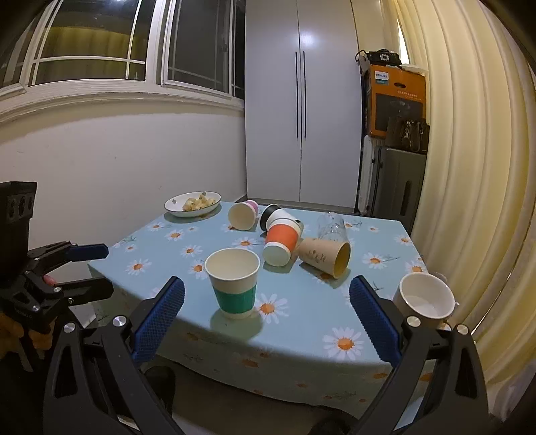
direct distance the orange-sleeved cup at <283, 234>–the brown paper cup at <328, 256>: 0.103 meters
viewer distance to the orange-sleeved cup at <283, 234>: 0.408 meters
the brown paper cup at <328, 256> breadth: 0.057 meters
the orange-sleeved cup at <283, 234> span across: 0.062 meters
